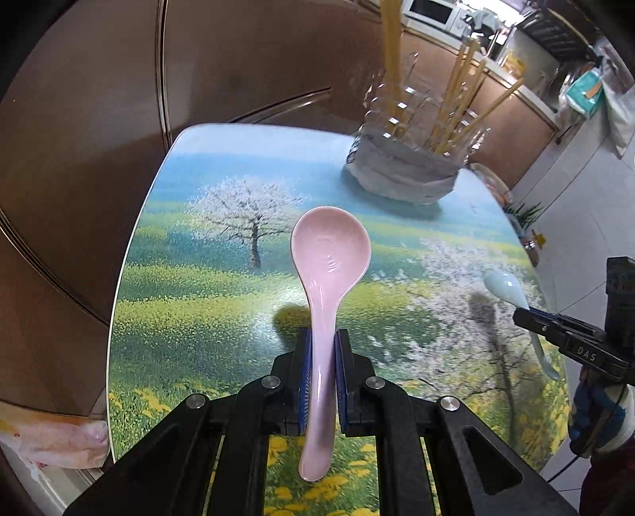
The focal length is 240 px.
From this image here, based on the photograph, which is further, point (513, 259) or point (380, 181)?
point (513, 259)

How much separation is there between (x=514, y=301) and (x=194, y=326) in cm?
29.5

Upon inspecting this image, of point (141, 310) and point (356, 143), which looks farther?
point (356, 143)

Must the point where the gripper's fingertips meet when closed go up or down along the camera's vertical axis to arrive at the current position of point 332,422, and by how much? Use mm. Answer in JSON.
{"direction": "down", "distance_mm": 29}

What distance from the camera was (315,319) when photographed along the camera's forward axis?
0.115m

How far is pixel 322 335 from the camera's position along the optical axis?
11.0cm

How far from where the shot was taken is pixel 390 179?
0.850ft

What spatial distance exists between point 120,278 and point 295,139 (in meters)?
0.284

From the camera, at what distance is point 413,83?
20.0 cm

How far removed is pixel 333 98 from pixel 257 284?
74.9cm

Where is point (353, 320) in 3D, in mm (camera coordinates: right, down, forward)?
(25, 41, 197)

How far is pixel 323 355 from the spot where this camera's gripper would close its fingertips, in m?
0.026

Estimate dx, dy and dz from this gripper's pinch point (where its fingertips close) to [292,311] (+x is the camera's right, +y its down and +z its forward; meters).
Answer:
(-0.023, -0.003, 0.057)

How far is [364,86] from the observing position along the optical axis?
80.5cm

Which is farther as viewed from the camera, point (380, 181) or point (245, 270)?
point (380, 181)

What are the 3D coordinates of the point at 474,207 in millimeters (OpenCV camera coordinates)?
(265, -109, 356)

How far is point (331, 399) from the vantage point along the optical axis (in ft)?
0.307

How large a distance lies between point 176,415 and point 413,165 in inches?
11.40

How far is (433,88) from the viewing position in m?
0.208

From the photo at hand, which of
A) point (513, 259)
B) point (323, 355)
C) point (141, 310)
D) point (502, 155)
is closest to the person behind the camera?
point (323, 355)

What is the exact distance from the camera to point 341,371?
3.34 inches

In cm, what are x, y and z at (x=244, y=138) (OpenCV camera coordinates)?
(-10.6, -18.2, 29.0)

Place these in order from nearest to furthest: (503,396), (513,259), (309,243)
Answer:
(309,243)
(503,396)
(513,259)

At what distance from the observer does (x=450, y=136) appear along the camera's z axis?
0.780ft

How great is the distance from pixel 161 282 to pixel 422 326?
0.231 m

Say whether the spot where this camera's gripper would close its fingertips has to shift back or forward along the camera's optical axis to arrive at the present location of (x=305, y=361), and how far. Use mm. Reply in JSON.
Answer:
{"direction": "back", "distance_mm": 40}

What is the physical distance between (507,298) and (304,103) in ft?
2.068
